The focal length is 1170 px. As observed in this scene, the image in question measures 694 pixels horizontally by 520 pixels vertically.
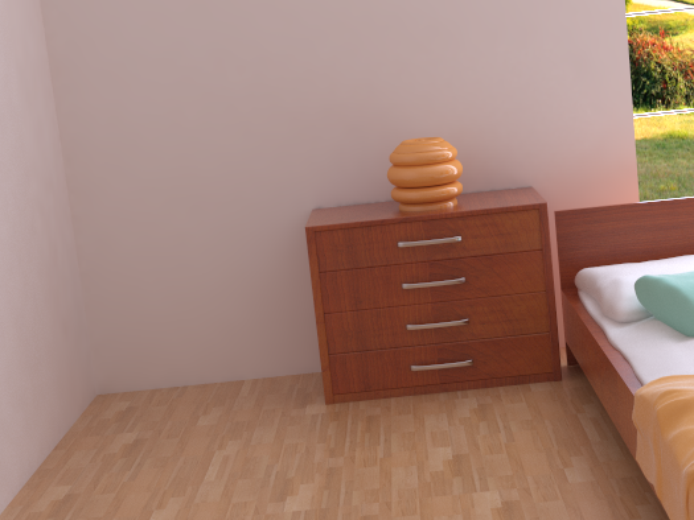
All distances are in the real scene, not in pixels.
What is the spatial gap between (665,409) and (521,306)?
135cm

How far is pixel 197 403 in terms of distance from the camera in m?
4.24

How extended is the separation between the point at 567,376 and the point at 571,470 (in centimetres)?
86

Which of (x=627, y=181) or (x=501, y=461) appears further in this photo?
(x=627, y=181)

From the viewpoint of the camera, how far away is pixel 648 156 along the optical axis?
20.7 ft

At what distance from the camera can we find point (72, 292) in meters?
4.29

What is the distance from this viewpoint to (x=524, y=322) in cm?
397

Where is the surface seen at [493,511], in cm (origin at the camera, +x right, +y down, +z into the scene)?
(38, 64, 300)

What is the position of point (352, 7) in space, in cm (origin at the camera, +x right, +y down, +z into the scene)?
(2, -91, 419)

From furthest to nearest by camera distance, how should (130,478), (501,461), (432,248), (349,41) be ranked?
(349,41) > (432,248) > (130,478) > (501,461)

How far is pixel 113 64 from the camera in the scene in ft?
14.0

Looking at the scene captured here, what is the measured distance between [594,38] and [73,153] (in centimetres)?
194

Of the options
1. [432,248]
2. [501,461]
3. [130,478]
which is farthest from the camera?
[432,248]

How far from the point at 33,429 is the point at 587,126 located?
217 cm

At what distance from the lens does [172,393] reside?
173 inches

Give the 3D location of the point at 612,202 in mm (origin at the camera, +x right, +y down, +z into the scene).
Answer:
(982, -212, 4286)

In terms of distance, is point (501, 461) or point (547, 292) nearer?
point (501, 461)

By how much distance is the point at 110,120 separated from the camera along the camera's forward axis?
430cm

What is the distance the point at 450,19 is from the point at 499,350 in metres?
1.20

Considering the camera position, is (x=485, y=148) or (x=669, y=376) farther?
(x=485, y=148)

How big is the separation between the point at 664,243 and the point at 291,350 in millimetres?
1427

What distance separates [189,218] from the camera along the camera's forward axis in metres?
4.35

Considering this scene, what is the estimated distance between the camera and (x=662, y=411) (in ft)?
8.61
